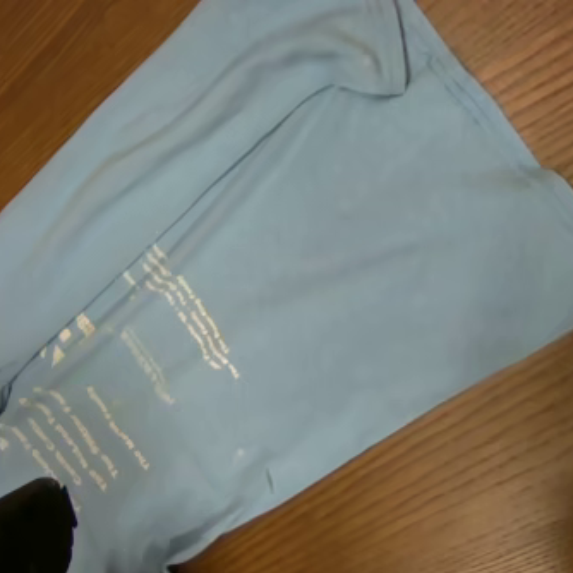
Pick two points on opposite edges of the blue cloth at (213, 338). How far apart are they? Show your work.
True size ≈ 32.7 cm
Edge pixels: (61, 149), (323, 475)
Apparent size = √((323 − 61)² + (475 − 149)²) = 418 px
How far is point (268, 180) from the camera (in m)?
0.390
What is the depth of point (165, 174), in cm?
41.3
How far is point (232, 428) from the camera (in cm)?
43.1
